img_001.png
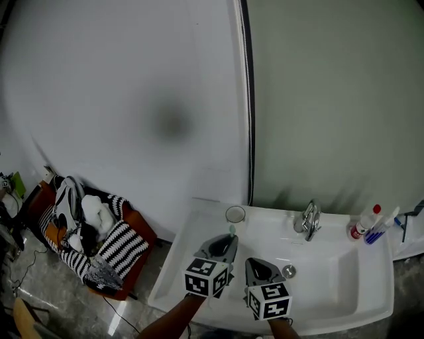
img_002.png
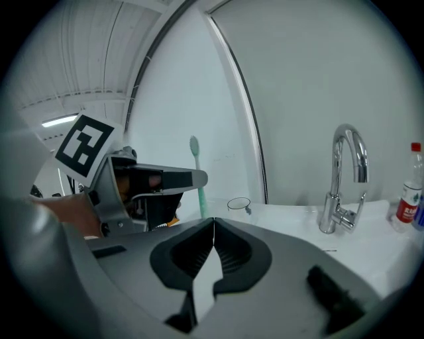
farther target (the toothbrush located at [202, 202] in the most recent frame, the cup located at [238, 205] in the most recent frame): The cup
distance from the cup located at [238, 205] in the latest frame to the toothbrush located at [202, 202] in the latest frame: 0.21 m
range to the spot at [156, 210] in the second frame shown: 0.11 m
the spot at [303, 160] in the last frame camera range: 0.34 m
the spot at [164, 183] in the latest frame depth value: 0.10 m
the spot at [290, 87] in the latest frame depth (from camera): 0.31 m
